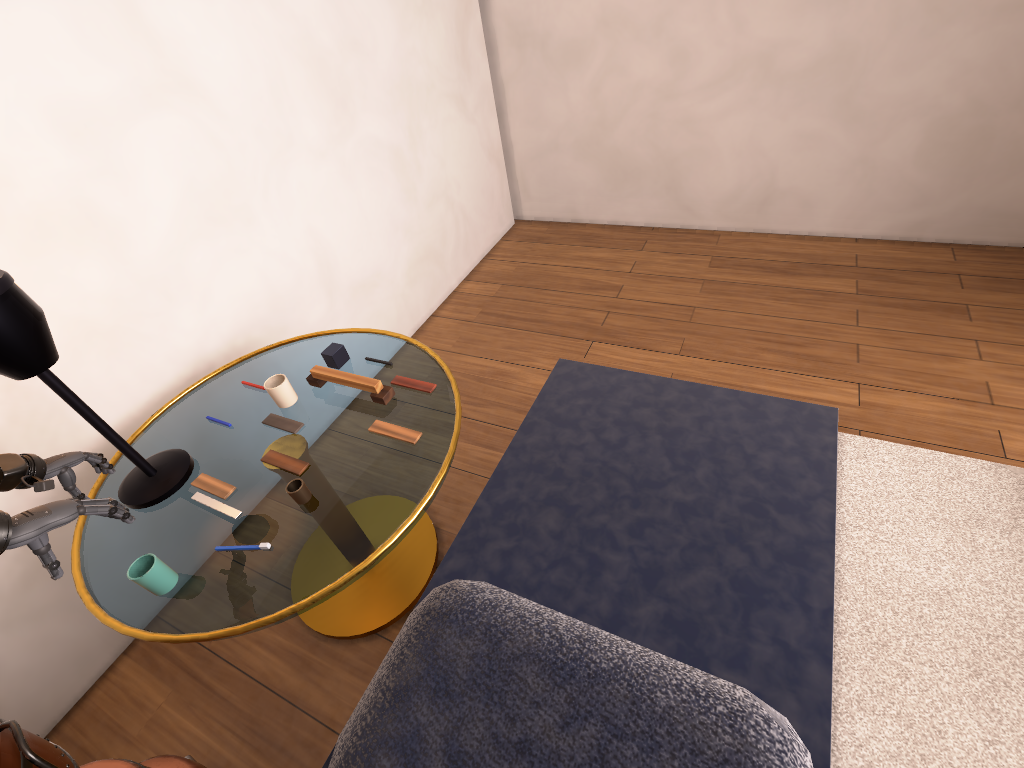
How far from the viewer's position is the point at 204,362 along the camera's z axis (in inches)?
71.64

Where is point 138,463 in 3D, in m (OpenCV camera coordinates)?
(-0.989, 0.211, 1.294)

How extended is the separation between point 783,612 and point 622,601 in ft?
0.99

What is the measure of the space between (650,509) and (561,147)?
2879 mm

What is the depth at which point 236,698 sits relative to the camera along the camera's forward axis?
1.58 meters

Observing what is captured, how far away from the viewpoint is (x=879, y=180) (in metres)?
2.68

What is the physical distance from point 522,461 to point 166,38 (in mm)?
1703

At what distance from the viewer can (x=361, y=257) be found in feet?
7.96

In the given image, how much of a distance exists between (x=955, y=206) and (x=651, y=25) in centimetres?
189.5

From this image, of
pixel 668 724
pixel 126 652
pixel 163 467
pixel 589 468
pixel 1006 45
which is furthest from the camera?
pixel 1006 45

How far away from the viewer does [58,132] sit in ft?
4.39

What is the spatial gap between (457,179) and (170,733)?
2.89 metres

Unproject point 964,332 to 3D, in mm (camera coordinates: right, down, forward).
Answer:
(2068, -235, 2233)

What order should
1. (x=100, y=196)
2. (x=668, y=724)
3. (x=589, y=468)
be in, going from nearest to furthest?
(x=668, y=724) < (x=589, y=468) < (x=100, y=196)

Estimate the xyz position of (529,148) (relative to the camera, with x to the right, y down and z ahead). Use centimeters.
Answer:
(12.2, -164.4, 341.2)

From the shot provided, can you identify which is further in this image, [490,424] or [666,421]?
[490,424]

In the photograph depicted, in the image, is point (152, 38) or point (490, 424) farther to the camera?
point (490, 424)

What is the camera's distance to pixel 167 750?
150.4 centimetres

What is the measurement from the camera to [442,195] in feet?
9.57

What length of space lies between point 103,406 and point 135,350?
0.20 m

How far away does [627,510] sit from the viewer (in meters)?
1.15

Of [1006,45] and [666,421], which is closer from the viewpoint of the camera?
[666,421]

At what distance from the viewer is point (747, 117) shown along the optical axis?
274.2cm
